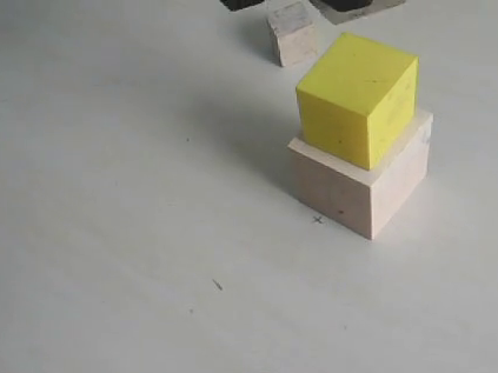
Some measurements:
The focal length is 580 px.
What does the yellow cube at pixel <357, 94> measure across in mm? 86
Identify whichever of the tiny pale wooden cube at pixel <292, 26> and the yellow cube at pixel <357, 94> lies farther from the camera. tiny pale wooden cube
Estimate the real-world distance between the grained light-wood cube at pixel <359, 199> and the yellow cube at pixel <357, 94>. [mm] 90
How far away does the grained light-wood cube at pixel <359, 199> sit from the point where this was shot in mm? 452
